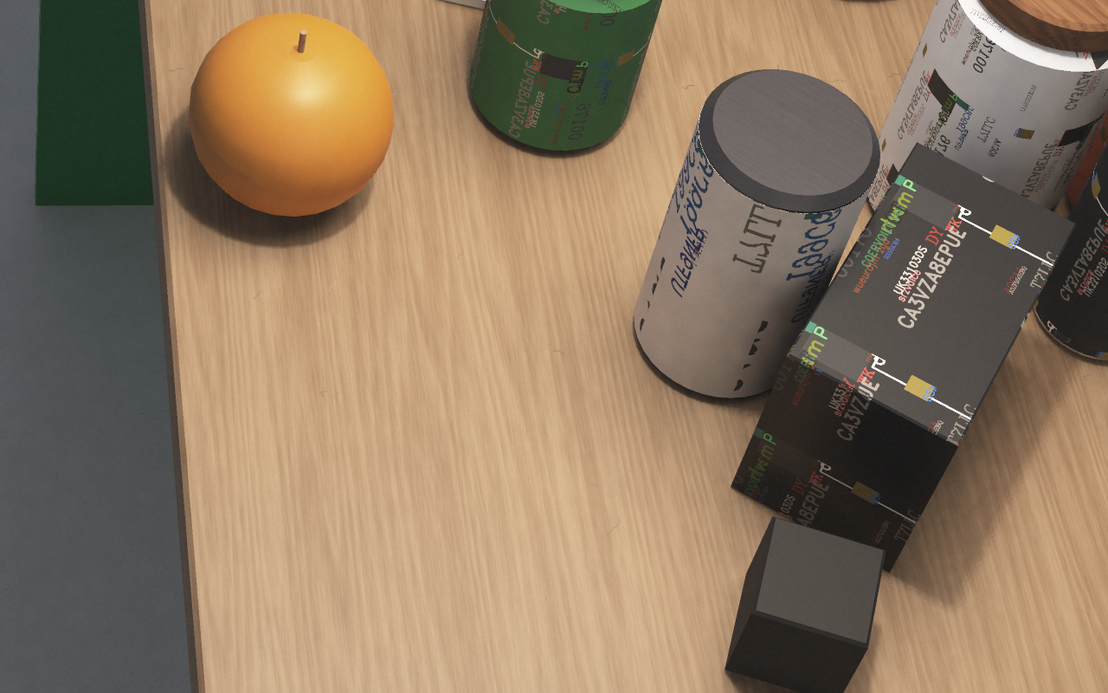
Not the pixel distance, the real one: how far is the box @ (900, 353) from the block @ (806, 609), in m? Reply in plain English.
Answer: The real-world distance between the box @ (900, 353) and the block @ (806, 609) is approximately 0.096 m.
Please report the distance between the lens and the can @ (754, 230). Use m. Reply in plain English.
Answer: Measured from the camera, the can @ (754, 230) is 0.894 m away.
How far away from the viewer does the box @ (900, 353) sit, in m? Reply in plain English.
Answer: Judging by eye, the box @ (900, 353) is 0.896 m from the camera.
Could you work out the distance between the spot at pixel (108, 20) and the can @ (754, 230), in m? Reply in plain English.
Answer: Taking depth into account, the spot at pixel (108, 20) and the can @ (754, 230) are 1.117 m apart.
In the actual world, the spot at pixel (950, 207) is how far from the spot at pixel (681, 140), in m? Reply in plain English.
Answer: The spot at pixel (681, 140) lies at a distance from the spot at pixel (950, 207) of about 0.150 m.
Find the distance between the block @ (806, 609) and the camera. Use m. Reply in plain English.
Answer: The range from the camera to the block @ (806, 609) is 0.878 m.
hey which is further back, the spot at pixel (108, 20) or the spot at pixel (235, 500)
Reply in plain English.
Answer: Out of the spot at pixel (108, 20) and the spot at pixel (235, 500), the one further from the camera is the spot at pixel (108, 20).
So how far away from us is the spot at pixel (1011, 137) in this picture, in m? Reply in plain English.
Answer: Measured from the camera, the spot at pixel (1011, 137) is 0.968 m away.
